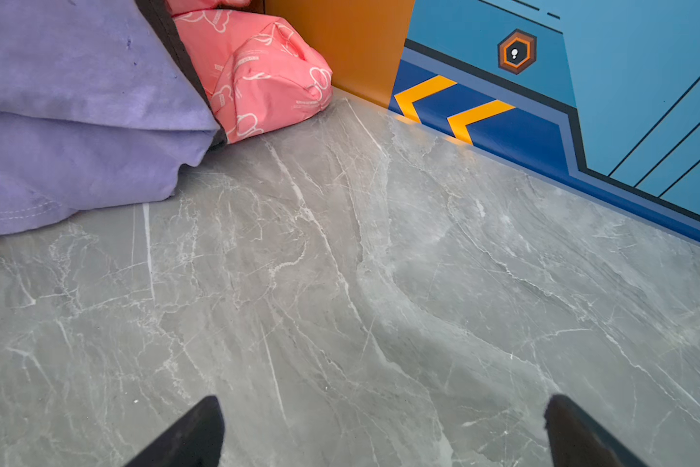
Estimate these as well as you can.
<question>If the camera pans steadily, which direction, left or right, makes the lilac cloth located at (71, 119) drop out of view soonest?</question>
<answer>Right.</answer>
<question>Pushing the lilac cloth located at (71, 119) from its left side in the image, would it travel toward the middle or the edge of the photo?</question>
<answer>The middle.</answer>
